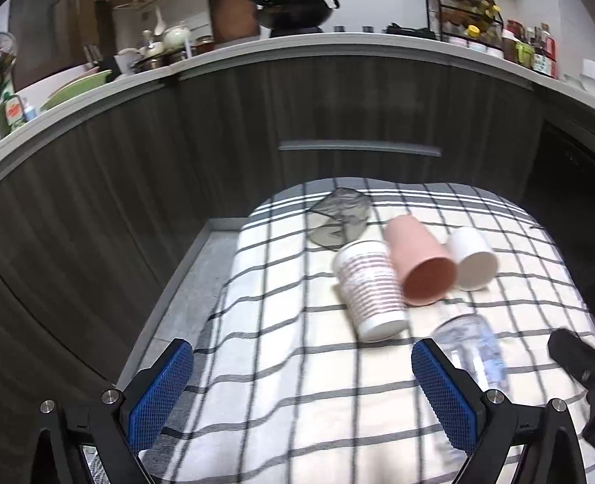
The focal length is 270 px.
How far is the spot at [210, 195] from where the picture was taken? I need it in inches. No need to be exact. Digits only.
45

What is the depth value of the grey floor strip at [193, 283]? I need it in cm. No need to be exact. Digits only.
103

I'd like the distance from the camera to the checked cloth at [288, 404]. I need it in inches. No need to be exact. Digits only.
8

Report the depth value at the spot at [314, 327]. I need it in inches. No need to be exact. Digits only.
11

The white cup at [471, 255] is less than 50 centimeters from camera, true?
Yes.

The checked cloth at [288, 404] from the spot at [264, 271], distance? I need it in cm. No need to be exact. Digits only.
19

